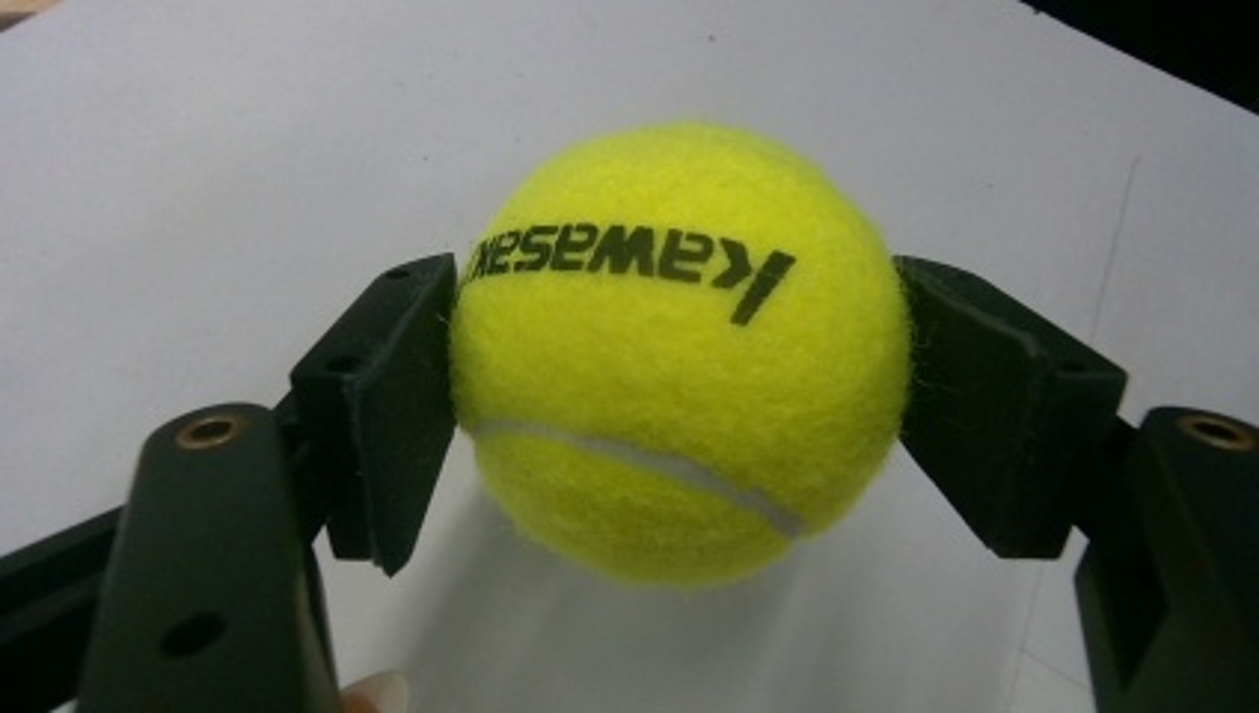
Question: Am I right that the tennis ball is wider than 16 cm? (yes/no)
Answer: No.

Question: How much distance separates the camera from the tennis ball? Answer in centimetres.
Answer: 7.7

